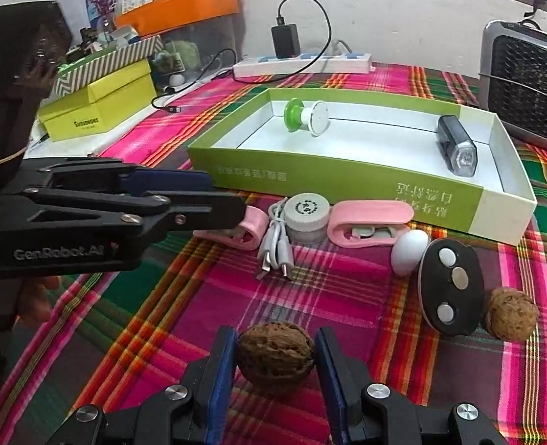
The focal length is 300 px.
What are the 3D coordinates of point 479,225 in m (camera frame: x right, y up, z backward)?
(0.122, 0.002, -0.149)

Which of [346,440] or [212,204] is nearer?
[346,440]

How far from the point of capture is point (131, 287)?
17.1 cm

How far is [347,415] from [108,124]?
1.780 ft

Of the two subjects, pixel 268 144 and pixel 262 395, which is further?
pixel 268 144

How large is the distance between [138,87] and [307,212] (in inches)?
19.37

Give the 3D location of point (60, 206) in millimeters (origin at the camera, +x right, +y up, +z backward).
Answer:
(-85, 9, -100)

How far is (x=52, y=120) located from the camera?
49.6 cm

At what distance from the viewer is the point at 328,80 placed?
1.397 feet

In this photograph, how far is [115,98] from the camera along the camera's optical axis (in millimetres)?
451

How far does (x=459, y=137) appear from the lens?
0.195 m

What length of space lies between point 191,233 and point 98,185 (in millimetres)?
71

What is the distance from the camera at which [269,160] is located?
19.0cm

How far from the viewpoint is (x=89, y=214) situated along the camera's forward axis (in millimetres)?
91

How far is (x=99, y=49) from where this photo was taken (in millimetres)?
720

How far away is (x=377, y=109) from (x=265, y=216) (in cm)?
18.0
